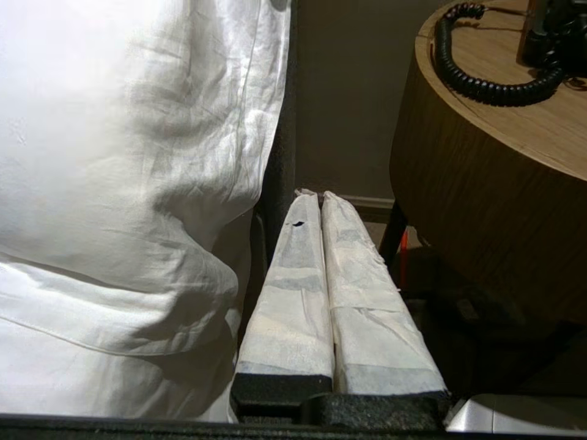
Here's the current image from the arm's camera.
Pixel column 307, row 83 has a depth from the camera of 774 mm.
Pixel column 40, row 248 has a depth from the camera of 231 mm.
Pixel column 467, row 37 has a depth from the camera of 422 mm.
Pixel column 90, row 103 has a depth from the camera of 240 mm.
Pixel column 538, row 82 has a depth from the camera of 350 mm.
Pixel column 464, row 308 has a depth from the camera of 831 mm.
Relative to the camera, pixel column 431, row 177 sits at a depth of 389 mm.
